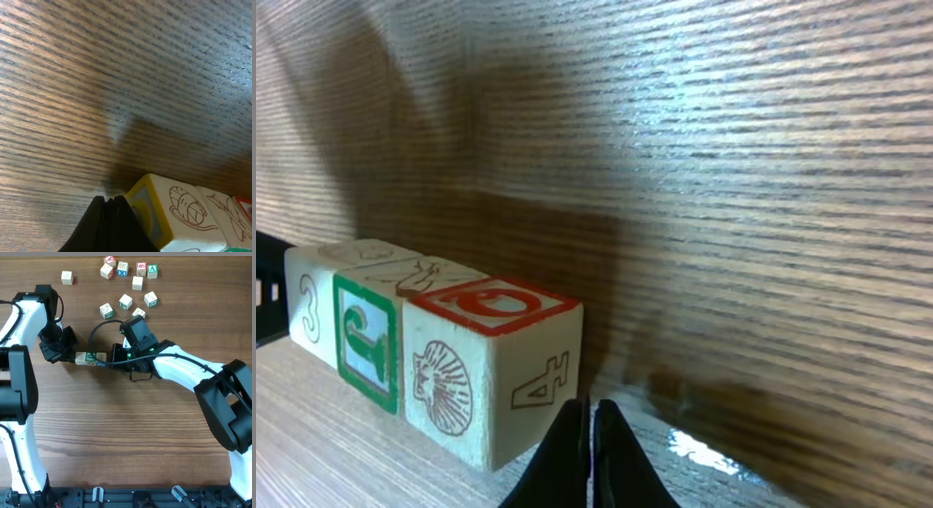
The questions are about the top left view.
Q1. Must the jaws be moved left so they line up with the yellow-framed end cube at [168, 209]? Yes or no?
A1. No.

